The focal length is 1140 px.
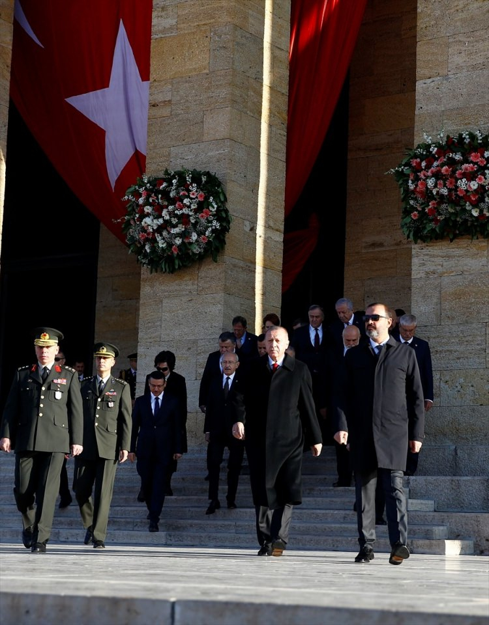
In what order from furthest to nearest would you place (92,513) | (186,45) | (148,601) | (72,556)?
(186,45), (92,513), (72,556), (148,601)

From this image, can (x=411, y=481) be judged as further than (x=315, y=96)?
No

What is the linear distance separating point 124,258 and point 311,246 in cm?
340

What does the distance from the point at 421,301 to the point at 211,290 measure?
8.87ft

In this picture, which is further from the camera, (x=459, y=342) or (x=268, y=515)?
(x=459, y=342)

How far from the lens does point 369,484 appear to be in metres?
7.99

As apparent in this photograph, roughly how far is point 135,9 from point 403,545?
9821 mm

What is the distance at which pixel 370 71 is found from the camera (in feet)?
56.9

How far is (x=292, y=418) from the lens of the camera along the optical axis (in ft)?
27.7

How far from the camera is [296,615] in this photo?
419 centimetres

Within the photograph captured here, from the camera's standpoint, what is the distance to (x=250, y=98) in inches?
555

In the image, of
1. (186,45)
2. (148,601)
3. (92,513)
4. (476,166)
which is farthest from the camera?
(186,45)

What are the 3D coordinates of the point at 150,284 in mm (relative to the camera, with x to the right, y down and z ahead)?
(-1161, -344, 14086)

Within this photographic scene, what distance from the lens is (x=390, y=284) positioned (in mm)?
16703

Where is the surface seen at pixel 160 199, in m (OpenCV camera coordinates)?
(-1.01, -1.36, 13.64)

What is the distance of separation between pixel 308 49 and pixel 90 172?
3.41m

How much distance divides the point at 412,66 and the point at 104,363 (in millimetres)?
9172

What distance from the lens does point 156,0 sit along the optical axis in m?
14.6

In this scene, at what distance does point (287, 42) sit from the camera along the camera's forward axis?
14594mm

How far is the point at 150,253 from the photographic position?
13.8 meters

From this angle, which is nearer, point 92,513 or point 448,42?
point 92,513

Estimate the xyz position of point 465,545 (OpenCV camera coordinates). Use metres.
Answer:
(1.81, 1.91, 9.29)

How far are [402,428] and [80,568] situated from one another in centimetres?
261
